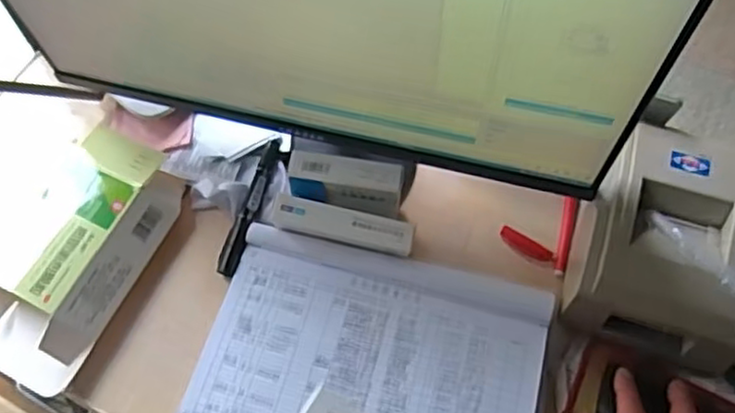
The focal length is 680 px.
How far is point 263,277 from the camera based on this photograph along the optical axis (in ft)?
2.124

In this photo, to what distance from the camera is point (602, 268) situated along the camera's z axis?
567 millimetres

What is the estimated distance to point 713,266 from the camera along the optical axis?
551 millimetres

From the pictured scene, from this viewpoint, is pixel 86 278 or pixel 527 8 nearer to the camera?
pixel 527 8

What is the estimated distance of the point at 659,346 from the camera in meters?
0.606

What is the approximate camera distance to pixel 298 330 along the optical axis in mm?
623

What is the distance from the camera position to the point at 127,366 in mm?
624

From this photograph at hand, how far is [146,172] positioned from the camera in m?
0.658

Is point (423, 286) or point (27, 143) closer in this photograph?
point (423, 286)

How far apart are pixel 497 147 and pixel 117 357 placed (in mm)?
388

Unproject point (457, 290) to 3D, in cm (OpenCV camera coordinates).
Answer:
(7.9, 7.3, 63.5)

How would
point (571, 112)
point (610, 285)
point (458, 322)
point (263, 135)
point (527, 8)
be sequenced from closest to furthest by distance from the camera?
point (527, 8) < point (571, 112) < point (610, 285) < point (458, 322) < point (263, 135)

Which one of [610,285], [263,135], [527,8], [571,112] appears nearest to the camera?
[527,8]

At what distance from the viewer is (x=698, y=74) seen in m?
1.860

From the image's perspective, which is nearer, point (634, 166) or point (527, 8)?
point (527, 8)

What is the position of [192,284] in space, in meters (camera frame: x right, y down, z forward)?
(-0.167, 0.072, 0.649)

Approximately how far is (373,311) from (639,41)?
1.092 ft

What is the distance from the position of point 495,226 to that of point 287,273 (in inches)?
8.17

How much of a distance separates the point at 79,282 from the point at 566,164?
1.436 ft

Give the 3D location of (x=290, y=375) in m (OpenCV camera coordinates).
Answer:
(-0.068, 0.144, 0.609)

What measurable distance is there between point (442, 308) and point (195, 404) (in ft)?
0.754

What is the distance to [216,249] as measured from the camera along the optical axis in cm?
66.6

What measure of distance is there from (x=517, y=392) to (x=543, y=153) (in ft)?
0.650
